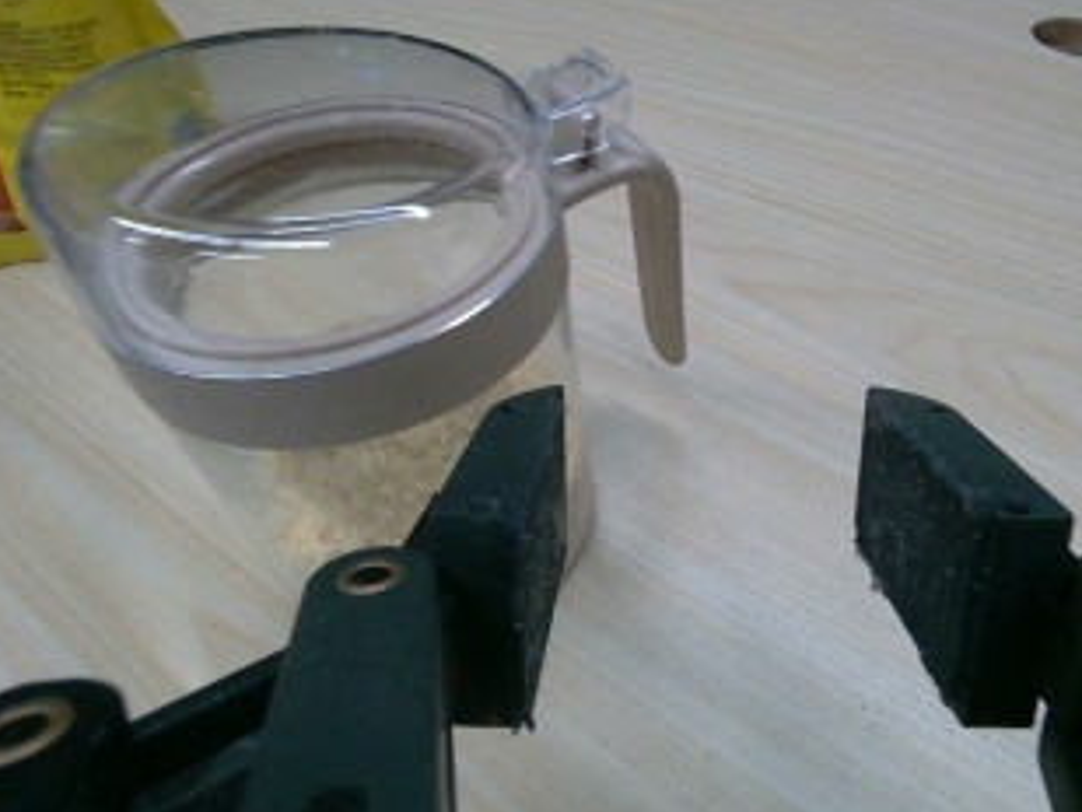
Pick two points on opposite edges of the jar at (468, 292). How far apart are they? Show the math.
True span ≈ 11.6 cm
Edges: (80, 298), (682, 290)
Apparent span = √((682 - 80)² + (298 - 290)²) = 602 px
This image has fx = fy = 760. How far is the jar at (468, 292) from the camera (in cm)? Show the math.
Distance = focal length × true span / apparent span = 760 × 11.6 / 602 = 14.6 cm
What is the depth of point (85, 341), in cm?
24.6
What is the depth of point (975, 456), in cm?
8.2
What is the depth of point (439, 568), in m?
0.071
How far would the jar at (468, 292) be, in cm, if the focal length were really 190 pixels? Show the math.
Distance = focal length × true span / apparent span = 190 × 11.6 / 602 = 3.7 cm
